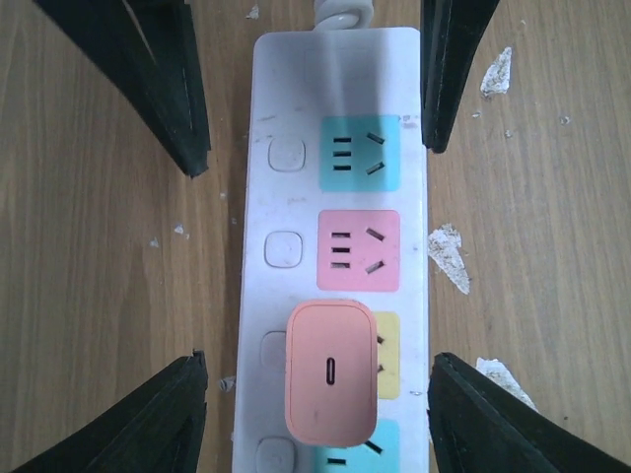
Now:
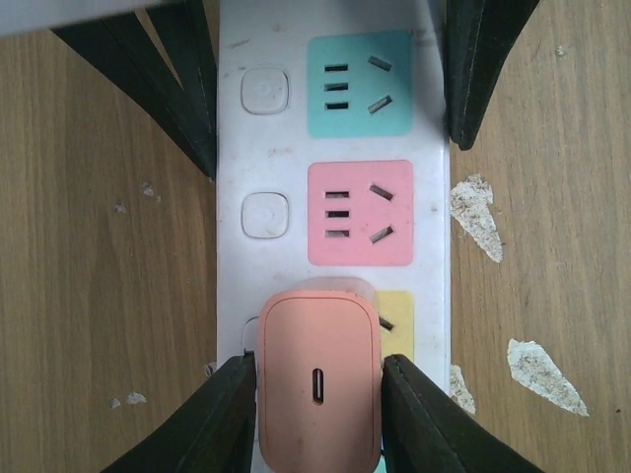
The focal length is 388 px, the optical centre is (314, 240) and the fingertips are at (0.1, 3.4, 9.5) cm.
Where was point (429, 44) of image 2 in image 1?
[412, 126]
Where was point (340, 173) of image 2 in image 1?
[344, 219]
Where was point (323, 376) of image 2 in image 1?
[335, 364]
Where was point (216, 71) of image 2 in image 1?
[248, 136]
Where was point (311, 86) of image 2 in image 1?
[322, 152]
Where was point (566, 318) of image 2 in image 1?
[521, 340]
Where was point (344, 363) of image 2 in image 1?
[351, 354]
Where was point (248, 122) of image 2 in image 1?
[273, 177]
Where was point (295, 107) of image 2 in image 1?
[310, 167]
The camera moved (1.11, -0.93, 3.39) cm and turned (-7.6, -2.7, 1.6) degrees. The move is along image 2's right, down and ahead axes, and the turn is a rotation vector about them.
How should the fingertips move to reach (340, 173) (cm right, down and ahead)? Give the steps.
Same point in image 1: (344, 219)
Lens distortion: small
Without the rotation = (344, 219) rotated by (7.6, 2.7, -1.6) degrees = (362, 165)
Parallax in x = 362 - 340 = 22 px
Pixels from centre = 362 - 314 = 48 px
Depth = (focal length * move right - pixels from centre * move ahead) / parallax = (388 * 1.11 - 48 * 3.39) / 22 = (430.68 - 162.72) / 22 = 267.96 / 22 = 12.2 cm
Right of the camera = (x - centre x) * depth / focal length = (340 - 314) * 12.2 / 388 = 0.8 cm
Down from the camera = (y - centre y) * depth / focal length = (173 - 240) * 12.2 / 388 = -2.1 cm
From the fingertips = (right, down, depth) - fingertips = (0.8, -2.1, 12.2) - (0.1, 3.4, 9.5) = (0.7, -5.5, 2.7) cm
Between the fingers? no
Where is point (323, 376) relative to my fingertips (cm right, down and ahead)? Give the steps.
Same point in image 1: (335, 364)
Lens distortion: small
Without the rotation = (335, 364) rotated by (7.6, 2.7, -1.6) degrees = (355, 309)
Parallax in y = 309 - 376 = -67 px
Pixels from centre = 309 - 240 = 69 px
Depth = (focal length * move down - pixels from centre * move ahead) / parallax = (388 * (-0.93) - 69 * 3.39) / (-67) = (-360.84 - 233.91) / (-67) = -594.75 / (-67) = 8.9 cm
Right of the camera = (x - centre x) * depth / focal length = (323 - 314) * 8.9 / 388 = 0.2 cm
Down from the camera = (y - centre y) * depth / focal length = (376 - 240) * 8.9 / 388 = 3.1 cm
From the fingertips = (right, down, depth) - fingertips = (0.2, 3.1, 8.9) - (0.1, 3.4, 9.5) = (0.1, -0.3, -0.6) cm
Between the fingers? yes
